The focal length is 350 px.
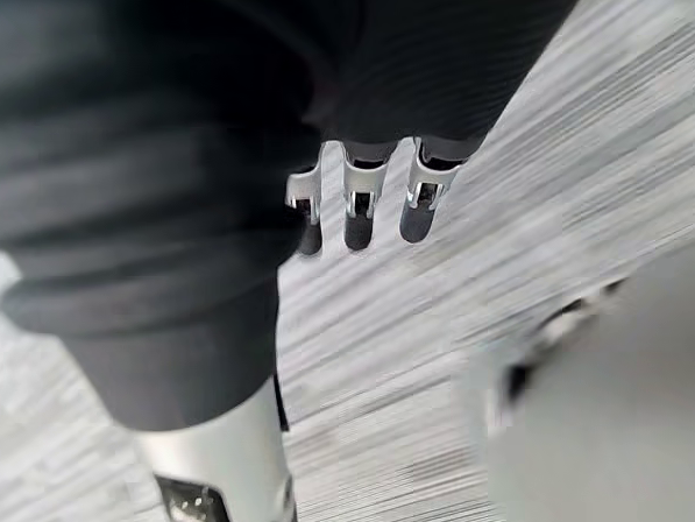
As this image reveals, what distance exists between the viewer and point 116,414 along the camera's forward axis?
6.3 centimetres

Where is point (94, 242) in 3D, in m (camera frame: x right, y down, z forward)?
(-0.036, -0.003, 0.049)

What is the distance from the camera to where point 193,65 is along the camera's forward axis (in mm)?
46

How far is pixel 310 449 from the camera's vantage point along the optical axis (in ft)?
2.249

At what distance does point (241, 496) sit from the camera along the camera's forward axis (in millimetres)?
68

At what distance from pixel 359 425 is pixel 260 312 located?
0.647 meters

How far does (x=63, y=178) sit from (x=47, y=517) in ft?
5.676

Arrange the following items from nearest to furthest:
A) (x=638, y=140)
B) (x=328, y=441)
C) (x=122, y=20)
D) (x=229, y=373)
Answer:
1. (x=122, y=20)
2. (x=229, y=373)
3. (x=638, y=140)
4. (x=328, y=441)

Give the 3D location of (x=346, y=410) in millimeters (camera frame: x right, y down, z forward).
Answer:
(-2, 279, 652)

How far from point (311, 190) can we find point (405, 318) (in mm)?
489

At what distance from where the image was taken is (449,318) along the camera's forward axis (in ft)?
1.870

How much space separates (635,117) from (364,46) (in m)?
0.566

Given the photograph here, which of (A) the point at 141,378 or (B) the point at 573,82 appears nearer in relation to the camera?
(A) the point at 141,378

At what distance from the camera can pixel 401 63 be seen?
0.073 meters

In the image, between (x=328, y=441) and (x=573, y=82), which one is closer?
(x=573, y=82)

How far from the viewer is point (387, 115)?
0.088 meters

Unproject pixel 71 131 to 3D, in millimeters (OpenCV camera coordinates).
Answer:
(-35, -17, 44)

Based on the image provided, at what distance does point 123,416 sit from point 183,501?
21 mm

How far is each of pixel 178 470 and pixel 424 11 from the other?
93 millimetres

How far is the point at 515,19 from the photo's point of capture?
7.0 centimetres

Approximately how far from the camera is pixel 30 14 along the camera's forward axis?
40mm

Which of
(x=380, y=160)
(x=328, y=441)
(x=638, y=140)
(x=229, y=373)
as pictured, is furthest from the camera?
(x=328, y=441)
